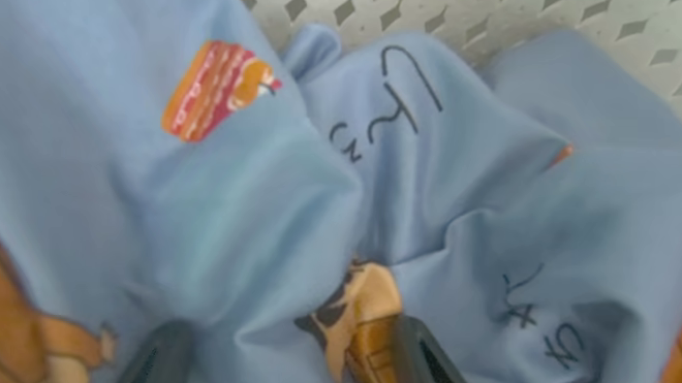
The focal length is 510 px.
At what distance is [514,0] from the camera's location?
0.377 feet

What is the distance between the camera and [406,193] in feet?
0.331

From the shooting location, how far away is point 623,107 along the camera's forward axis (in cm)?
12.1

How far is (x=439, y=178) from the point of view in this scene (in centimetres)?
10.0

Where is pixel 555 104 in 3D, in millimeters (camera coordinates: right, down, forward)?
(47, -19, 118)

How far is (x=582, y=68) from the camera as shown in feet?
0.402

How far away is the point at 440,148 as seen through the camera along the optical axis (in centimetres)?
10.1

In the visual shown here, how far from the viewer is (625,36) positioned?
4.81 inches

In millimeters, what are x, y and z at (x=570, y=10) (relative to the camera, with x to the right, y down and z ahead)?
(50, -39, 118)

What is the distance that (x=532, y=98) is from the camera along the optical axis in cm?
11.8

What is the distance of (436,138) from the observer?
10.1 cm

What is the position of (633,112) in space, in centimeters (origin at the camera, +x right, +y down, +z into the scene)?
(6.6, -1.8, 12.2)
